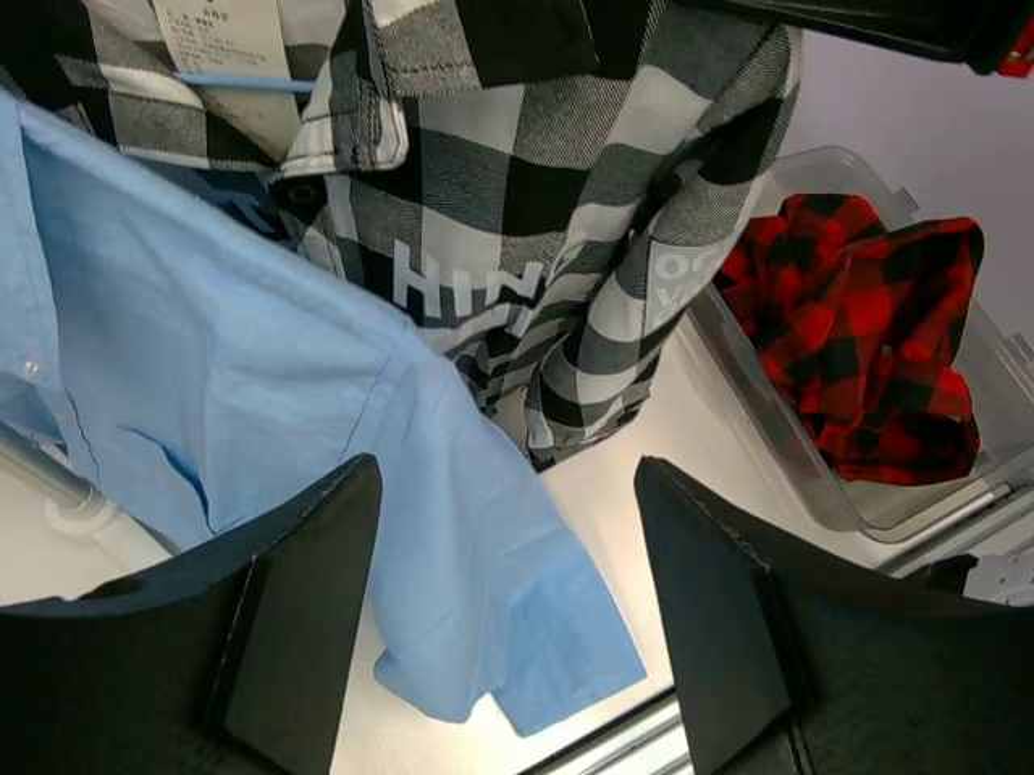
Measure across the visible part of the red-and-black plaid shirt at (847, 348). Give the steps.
True span ≈ 30.7 cm
Opposite edges: (844, 475), (851, 198)
Apparent span = √((851 - 844)² + (475 - 198)²) = 277 px
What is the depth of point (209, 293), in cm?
21.1
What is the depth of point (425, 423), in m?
0.251
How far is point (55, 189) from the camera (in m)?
0.199
